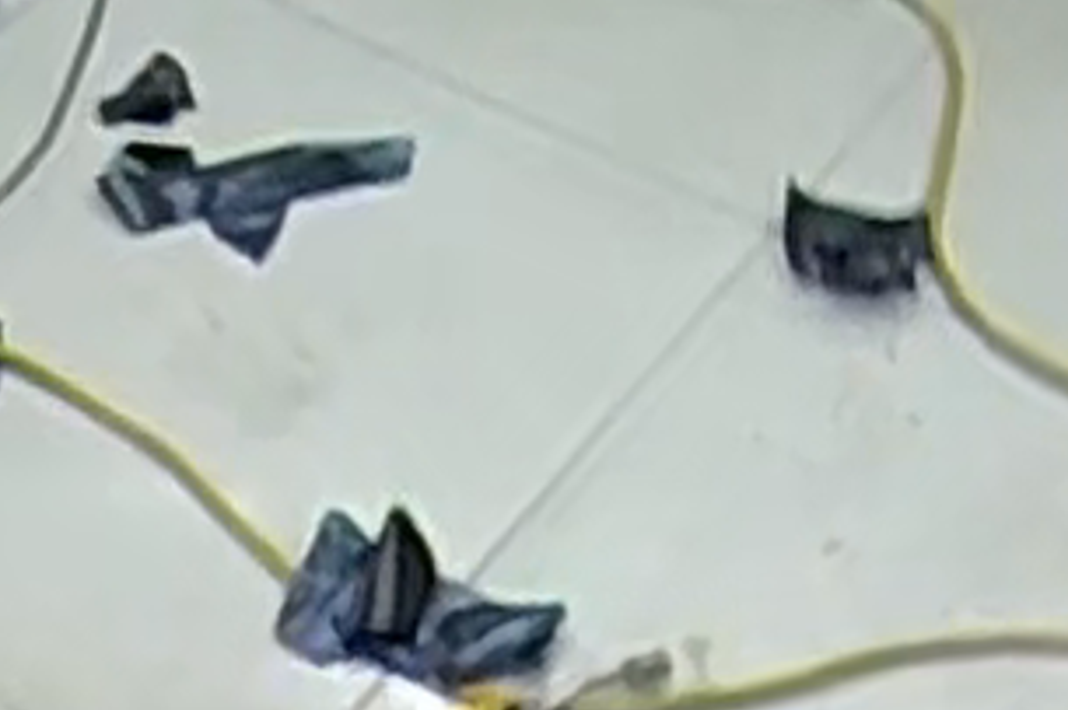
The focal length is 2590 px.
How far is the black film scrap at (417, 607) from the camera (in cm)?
158.4
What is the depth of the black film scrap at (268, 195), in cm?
185.6
